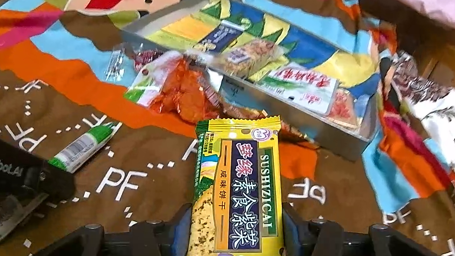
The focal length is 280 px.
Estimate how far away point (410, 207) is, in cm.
22.1
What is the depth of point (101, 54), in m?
0.33
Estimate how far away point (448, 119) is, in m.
0.33
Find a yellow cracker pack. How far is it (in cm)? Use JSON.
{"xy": [236, 231], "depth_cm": 12.9}
